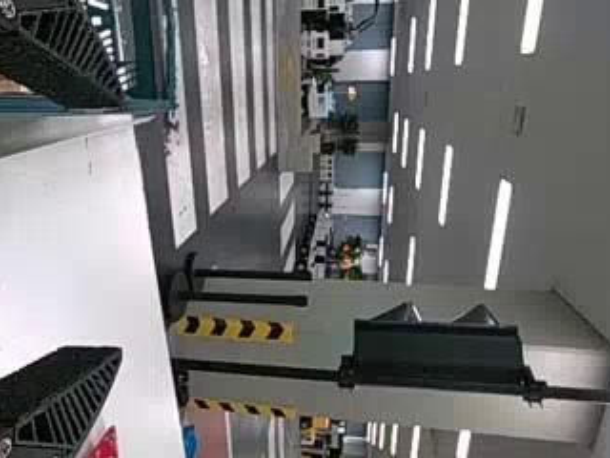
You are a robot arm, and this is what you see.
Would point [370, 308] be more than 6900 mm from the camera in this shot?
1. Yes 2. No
2
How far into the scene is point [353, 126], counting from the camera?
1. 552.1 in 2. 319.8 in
1
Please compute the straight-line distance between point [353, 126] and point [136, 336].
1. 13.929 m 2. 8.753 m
1
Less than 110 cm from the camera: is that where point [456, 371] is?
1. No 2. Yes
1
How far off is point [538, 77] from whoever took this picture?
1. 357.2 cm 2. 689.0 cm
1
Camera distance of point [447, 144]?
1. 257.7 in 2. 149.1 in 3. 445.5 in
1
